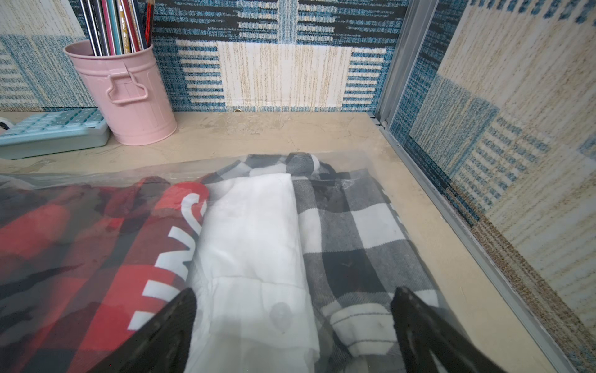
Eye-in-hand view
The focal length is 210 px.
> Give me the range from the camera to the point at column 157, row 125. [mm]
325 millimeters, roughly.
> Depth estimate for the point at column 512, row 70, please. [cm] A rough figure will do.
Approximately 24 centimeters.
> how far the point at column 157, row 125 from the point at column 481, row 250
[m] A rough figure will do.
Around 0.46 meters.
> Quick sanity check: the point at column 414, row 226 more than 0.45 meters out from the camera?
No
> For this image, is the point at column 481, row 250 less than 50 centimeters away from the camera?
Yes
